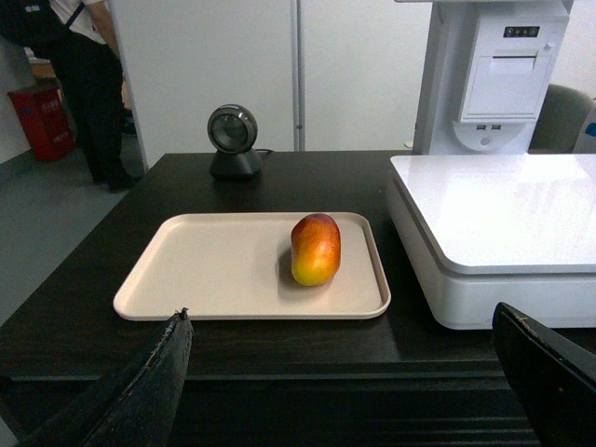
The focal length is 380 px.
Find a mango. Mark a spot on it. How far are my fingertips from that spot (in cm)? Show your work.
Where the fingertips would meet: at (340, 316), depth ≈ 10.0 cm
Mango: at (317, 249), depth ≈ 42.1 cm
Forward = object depth − fingertip depth = 42.1 − 10.0 = 32.1 cm
Right of the fingertips ≈ 0.2 cm
Down from the fingertips ≈ -0.3 cm
Total distance = √(forward² + right² + down²) = √(32.1² + 0.2² + (-0.3)²) = 32.1 cm
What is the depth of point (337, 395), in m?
0.36
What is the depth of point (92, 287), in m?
0.45
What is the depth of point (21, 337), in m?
0.38
